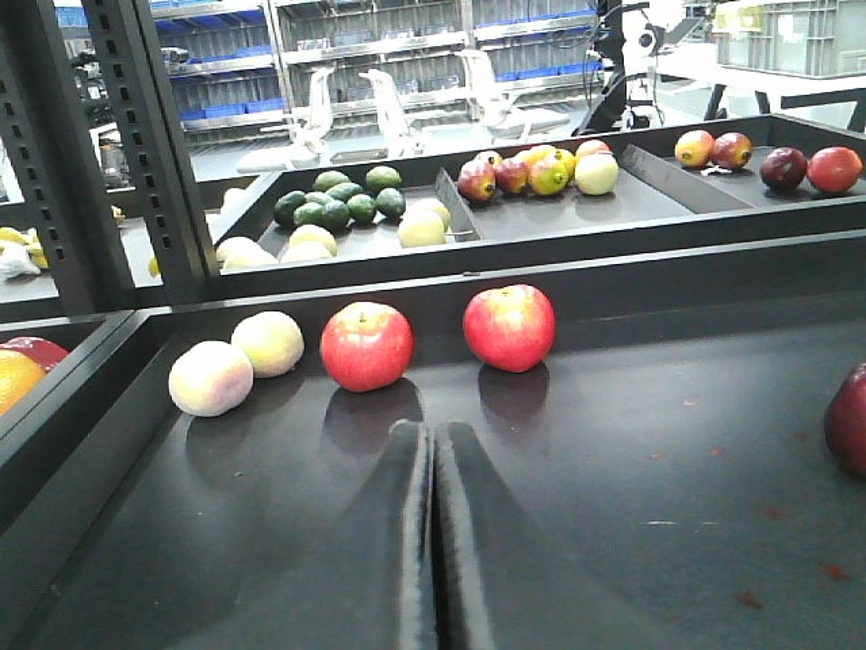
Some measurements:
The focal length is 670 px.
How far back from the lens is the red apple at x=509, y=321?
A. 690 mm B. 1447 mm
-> A.
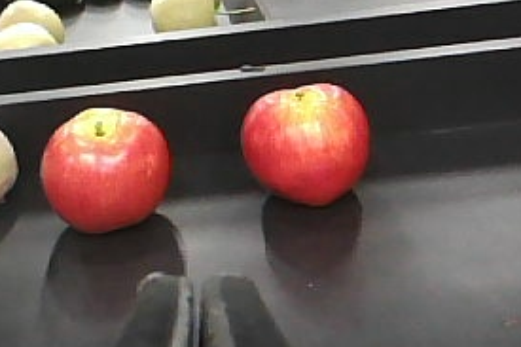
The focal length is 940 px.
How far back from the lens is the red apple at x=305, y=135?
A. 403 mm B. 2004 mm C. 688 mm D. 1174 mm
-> C.
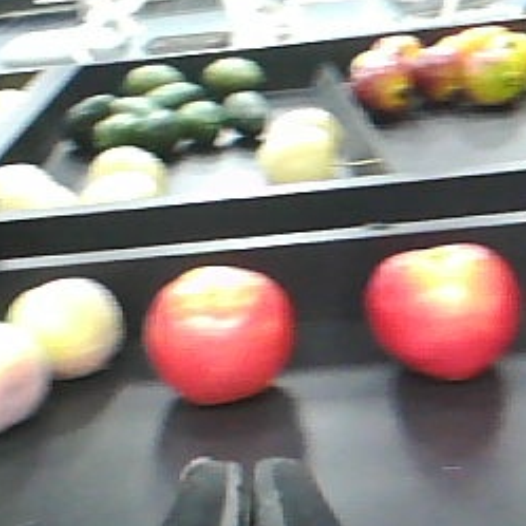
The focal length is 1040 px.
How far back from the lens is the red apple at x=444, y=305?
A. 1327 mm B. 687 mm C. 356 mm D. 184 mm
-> B.
